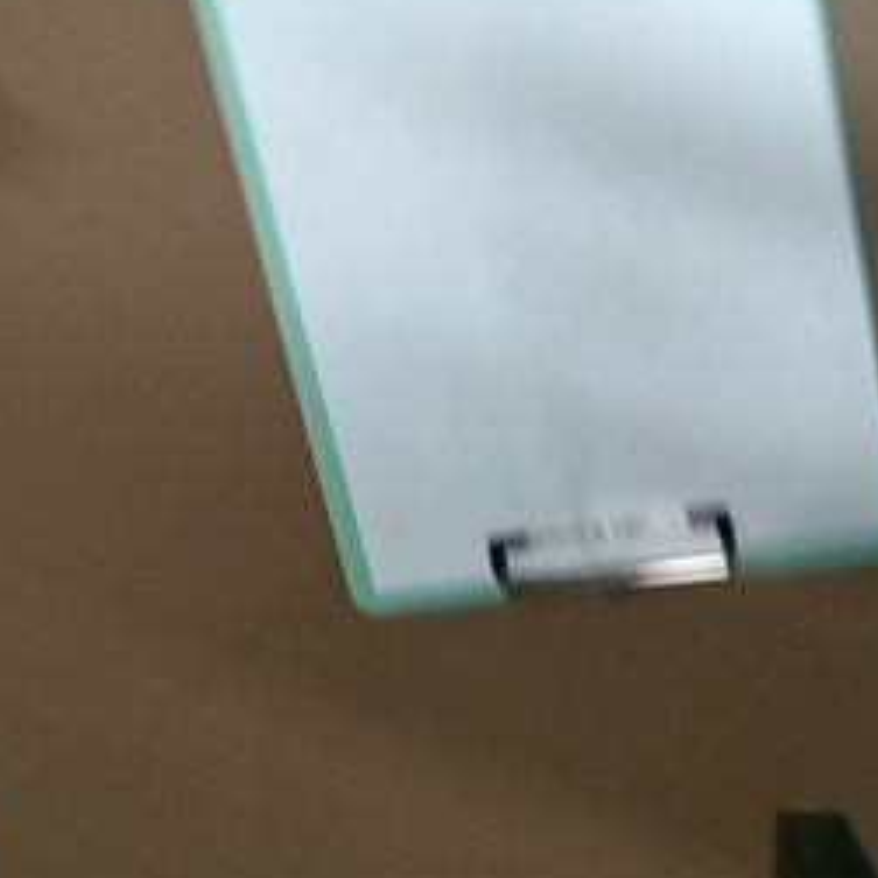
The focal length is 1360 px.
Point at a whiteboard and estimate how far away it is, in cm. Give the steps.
Pixel: (512, 8)
Opposite edges: (250, 203), (837, 108)
Span in pixels = √((837 - 250)² + (203 - 108)²) = 595 px
Physical span ≈ 22.1 cm
Depth = focal length × physical span / span in pixels = 1360 × 22.1 / 595 = 50.5 cm
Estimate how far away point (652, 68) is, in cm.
47.6
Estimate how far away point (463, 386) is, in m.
0.524
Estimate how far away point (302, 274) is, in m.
0.527
